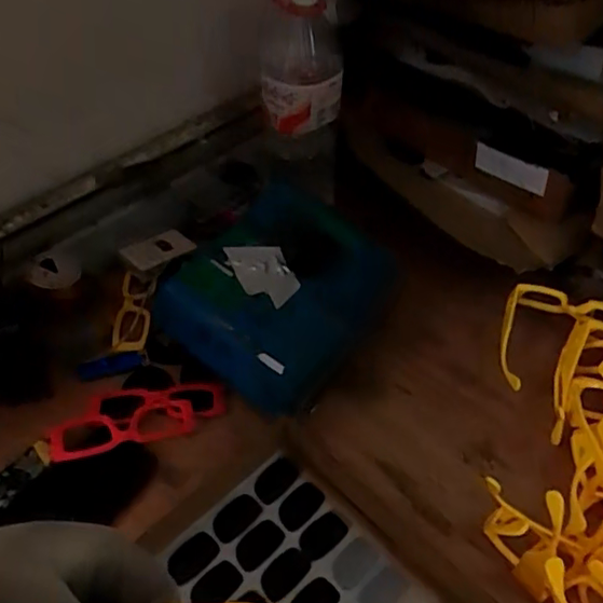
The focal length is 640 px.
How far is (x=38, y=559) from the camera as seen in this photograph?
276 millimetres

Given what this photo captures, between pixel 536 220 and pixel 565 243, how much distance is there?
0.048 m

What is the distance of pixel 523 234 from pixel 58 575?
734 millimetres

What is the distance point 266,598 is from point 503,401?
0.355 meters

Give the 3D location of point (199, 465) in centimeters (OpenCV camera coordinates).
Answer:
(-10.9, 17.4, 67.9)

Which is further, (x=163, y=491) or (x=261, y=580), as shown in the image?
(x=163, y=491)

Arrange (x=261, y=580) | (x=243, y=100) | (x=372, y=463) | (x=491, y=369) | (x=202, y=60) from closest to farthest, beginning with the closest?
1. (x=261, y=580)
2. (x=372, y=463)
3. (x=491, y=369)
4. (x=243, y=100)
5. (x=202, y=60)

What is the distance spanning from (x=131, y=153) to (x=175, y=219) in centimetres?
12.4

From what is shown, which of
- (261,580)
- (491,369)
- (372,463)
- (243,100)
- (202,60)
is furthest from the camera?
(202,60)

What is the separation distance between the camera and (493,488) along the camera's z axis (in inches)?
22.27

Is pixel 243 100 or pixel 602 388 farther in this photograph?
pixel 243 100

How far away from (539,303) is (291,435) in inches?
14.18

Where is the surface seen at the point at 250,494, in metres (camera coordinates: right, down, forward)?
(-0.052, 0.198, 0.652)

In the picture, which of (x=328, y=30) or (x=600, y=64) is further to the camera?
(x=328, y=30)

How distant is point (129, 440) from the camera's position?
26.79 inches

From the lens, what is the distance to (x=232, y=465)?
66.9cm

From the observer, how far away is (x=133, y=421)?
27.16 inches

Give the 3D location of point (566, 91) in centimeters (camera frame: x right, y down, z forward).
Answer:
(30.4, -24.1, 72.4)

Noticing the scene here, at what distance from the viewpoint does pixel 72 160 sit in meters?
0.700

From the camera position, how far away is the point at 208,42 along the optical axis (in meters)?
0.891

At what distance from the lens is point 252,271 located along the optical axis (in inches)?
27.69

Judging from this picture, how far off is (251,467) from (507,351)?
0.348 m

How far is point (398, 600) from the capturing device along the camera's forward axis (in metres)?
0.591
